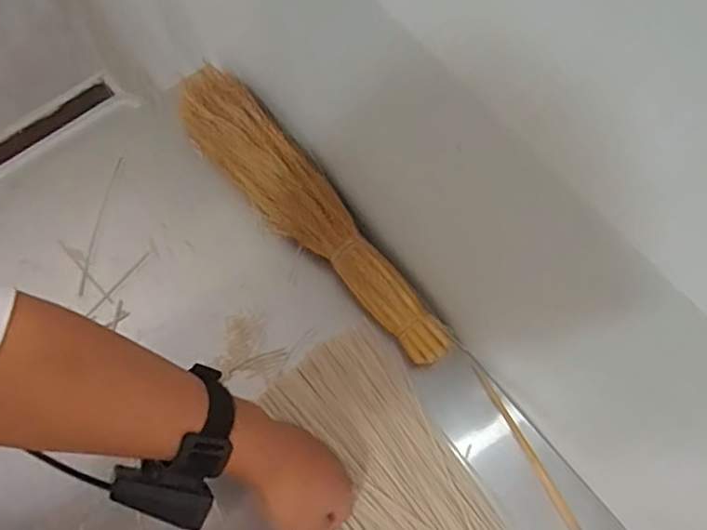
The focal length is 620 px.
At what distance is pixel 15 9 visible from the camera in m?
1.081

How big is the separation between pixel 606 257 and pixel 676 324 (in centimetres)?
8.5

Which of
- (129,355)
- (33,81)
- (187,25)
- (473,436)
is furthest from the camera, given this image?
(33,81)

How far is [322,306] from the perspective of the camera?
66.2 cm

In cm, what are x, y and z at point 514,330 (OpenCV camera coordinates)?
(16.5, 6.8, 65.0)

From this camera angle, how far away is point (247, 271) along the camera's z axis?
67.4cm

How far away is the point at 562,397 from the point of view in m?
0.631

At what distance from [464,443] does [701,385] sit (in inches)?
8.82

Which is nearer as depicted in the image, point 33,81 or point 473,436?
point 473,436

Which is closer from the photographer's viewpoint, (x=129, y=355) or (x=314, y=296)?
(x=129, y=355)

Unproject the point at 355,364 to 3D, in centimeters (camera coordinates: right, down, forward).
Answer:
(0.2, 10.2, 63.7)

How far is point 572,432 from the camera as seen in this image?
2.050 ft

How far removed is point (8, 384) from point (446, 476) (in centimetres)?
42.0

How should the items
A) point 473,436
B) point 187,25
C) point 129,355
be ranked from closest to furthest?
point 129,355
point 473,436
point 187,25

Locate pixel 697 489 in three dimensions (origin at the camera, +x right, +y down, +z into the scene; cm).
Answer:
(30.1, 19.8, 56.9)

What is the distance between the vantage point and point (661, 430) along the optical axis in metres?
0.591

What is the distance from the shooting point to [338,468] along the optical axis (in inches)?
20.23

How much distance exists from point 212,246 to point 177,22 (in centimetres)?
35.2

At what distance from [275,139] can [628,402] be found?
43.3 centimetres

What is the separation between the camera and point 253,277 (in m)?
0.672

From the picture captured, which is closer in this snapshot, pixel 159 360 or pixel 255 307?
pixel 159 360

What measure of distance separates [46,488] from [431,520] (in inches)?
15.72

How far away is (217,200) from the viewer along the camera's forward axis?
27.88 inches
